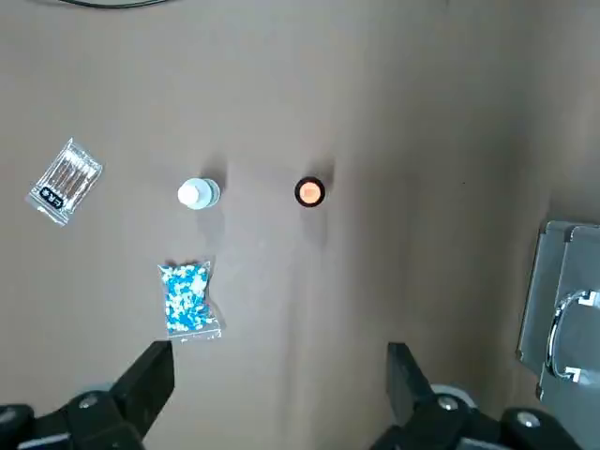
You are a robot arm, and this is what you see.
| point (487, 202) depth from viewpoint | 60cm. |
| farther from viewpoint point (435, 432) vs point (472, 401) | Point (472, 401). |
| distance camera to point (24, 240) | 62cm. |
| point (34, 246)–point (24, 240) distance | 2cm. |
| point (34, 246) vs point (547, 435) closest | Point (547, 435). |
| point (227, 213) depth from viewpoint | 61cm. |
